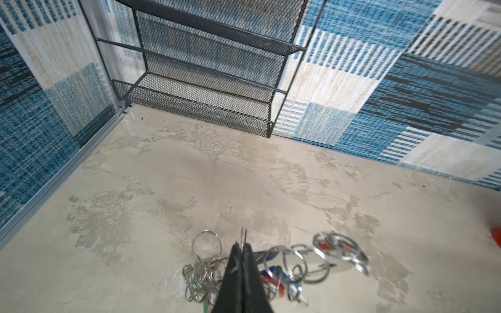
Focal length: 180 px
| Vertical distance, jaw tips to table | 219 millimetres |
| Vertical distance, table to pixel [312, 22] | 254 millimetres |
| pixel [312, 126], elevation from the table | 39 millimetres |
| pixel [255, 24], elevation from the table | 228 millimetres |
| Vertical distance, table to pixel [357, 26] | 265 millimetres |
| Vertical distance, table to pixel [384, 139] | 50 millimetres |
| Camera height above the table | 322 millimetres |
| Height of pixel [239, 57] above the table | 163 millimetres |
